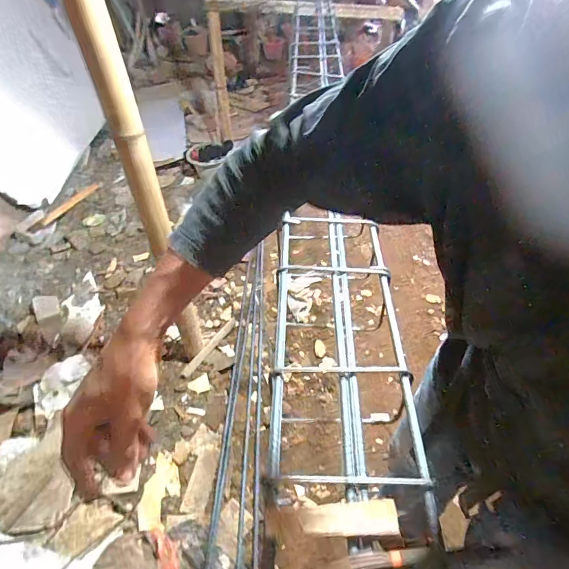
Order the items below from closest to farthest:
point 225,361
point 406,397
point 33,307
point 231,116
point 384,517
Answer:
point 384,517 → point 406,397 → point 225,361 → point 33,307 → point 231,116

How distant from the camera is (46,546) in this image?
40.64 inches

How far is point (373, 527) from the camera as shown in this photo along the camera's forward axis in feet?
1.369

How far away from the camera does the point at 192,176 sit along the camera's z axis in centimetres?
240.7

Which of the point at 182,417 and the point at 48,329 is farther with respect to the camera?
the point at 48,329

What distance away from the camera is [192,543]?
1.075 metres

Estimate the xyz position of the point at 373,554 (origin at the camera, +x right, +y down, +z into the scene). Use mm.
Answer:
(92, 282, 399)

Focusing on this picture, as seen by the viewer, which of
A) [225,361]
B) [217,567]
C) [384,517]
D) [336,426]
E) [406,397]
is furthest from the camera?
[225,361]

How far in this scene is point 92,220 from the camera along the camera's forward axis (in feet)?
6.933

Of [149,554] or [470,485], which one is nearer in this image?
[470,485]

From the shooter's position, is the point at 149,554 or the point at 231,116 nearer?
the point at 149,554

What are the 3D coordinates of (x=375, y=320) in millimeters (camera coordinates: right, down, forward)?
(370, 148, 1566)

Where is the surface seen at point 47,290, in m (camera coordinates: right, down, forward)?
(-1.099, 0.027, 1.775)

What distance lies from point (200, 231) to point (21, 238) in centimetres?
194.9

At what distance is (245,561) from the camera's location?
108.1 cm

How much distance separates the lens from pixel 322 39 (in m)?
1.583

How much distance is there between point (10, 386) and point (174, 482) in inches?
27.32

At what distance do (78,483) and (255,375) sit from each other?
107.1 cm

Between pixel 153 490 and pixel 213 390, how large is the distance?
0.360 meters

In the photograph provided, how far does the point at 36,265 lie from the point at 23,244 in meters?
0.134

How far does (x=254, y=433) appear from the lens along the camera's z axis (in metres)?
1.284

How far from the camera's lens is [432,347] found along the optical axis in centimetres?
146.6

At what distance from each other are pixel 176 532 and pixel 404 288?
120.5 cm
